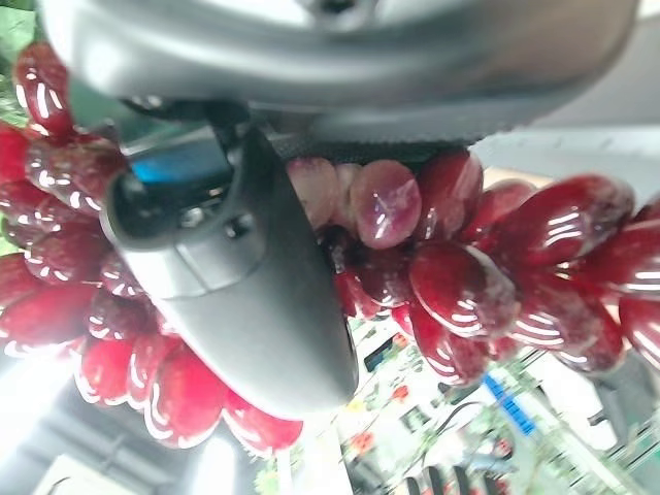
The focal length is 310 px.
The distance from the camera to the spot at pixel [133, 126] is 5.2 cm.
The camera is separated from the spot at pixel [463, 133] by 6.8 cm.
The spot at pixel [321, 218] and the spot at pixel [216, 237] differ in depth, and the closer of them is the spot at pixel [216, 237].
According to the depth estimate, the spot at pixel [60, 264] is 9.6 cm from the camera.
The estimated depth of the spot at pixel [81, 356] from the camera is 10.9 cm.
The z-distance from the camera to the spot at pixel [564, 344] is 7.9 cm.
